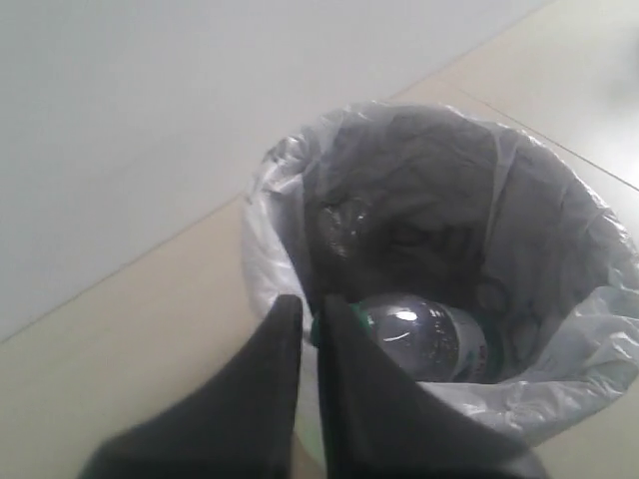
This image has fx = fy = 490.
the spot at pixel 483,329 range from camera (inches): 14.5
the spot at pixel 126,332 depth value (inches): 20.3
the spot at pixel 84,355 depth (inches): 19.6
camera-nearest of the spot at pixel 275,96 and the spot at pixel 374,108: spot at pixel 374,108
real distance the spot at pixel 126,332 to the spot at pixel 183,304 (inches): 2.5
